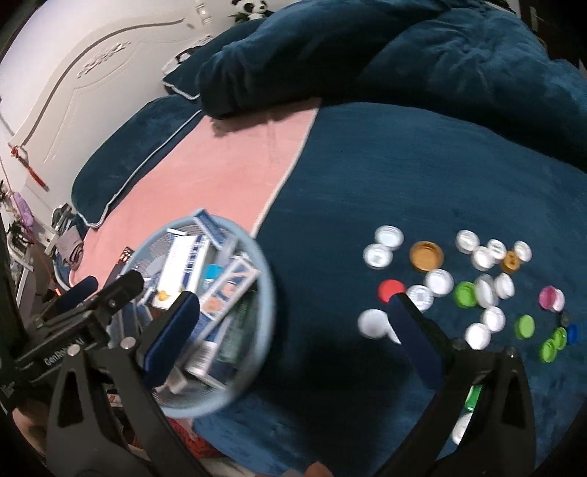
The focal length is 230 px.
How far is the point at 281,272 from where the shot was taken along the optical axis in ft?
0.954

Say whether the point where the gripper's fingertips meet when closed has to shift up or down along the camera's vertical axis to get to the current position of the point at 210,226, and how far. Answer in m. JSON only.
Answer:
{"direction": "up", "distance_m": 0.046}

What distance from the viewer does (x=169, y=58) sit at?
2.463 feet

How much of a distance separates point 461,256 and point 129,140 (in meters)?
0.946

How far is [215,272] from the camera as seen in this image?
244 millimetres

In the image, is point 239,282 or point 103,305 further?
point 239,282

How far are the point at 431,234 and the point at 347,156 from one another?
20.9cm

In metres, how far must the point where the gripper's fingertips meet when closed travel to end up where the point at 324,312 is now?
0.133

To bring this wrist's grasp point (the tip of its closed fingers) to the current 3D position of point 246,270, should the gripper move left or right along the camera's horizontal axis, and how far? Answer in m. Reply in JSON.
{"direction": "left", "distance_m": 0.042}

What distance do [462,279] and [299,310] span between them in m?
0.206

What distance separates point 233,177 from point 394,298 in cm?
40.6

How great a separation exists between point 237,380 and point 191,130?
75.6cm

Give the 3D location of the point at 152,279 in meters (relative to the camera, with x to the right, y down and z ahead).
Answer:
(-0.187, 0.061, 0.261)

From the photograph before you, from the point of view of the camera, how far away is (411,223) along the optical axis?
0.903 ft

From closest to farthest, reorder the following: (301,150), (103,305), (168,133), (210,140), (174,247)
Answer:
(103,305) < (174,247) < (301,150) < (210,140) < (168,133)

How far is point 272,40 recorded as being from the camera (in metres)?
0.327

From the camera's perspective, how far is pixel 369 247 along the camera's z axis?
260 millimetres

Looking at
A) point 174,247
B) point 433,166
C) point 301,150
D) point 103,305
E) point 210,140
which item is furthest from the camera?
point 210,140

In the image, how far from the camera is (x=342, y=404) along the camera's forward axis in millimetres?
180

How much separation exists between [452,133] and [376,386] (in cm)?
46.4

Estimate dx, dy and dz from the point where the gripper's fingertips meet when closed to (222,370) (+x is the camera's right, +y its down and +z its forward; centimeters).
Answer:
(-6.2, 8.6, 4.1)

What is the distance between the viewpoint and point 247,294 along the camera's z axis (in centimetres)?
21.4

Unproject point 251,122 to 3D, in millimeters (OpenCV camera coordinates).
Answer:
(-106, -306, 559)

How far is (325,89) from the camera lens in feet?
1.530

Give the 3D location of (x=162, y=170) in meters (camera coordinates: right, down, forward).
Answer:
(-0.363, -0.183, 0.552)

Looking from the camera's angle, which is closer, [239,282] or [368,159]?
[239,282]

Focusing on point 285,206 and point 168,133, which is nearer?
point 285,206
